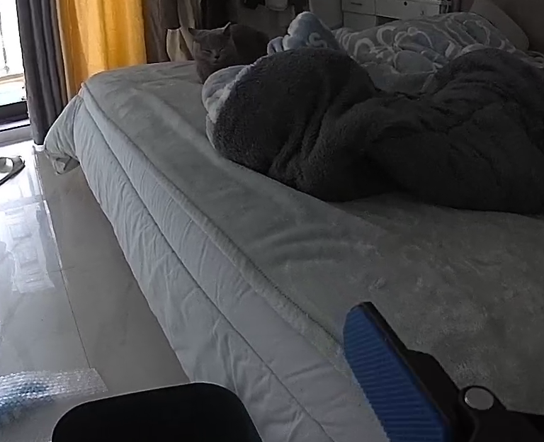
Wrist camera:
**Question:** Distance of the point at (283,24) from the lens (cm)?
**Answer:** 226.4

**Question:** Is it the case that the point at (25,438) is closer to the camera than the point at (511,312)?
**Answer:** Nope

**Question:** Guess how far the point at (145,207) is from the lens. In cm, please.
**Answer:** 69.0

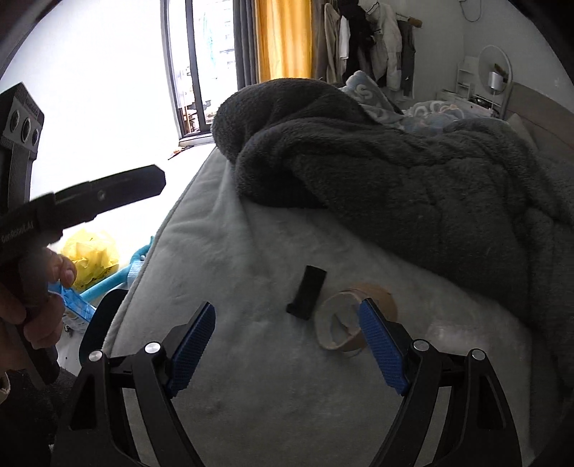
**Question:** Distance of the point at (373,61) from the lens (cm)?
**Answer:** 127.8

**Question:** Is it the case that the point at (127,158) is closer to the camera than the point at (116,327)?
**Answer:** Nope

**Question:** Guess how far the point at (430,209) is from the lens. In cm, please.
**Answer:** 20.4

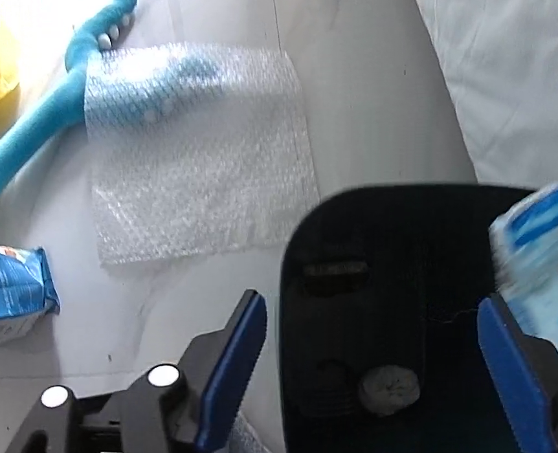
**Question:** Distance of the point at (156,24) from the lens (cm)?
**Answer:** 55.0

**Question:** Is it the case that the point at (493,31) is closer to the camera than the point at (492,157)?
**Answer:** Yep

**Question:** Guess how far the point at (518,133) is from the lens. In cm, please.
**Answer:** 26.5

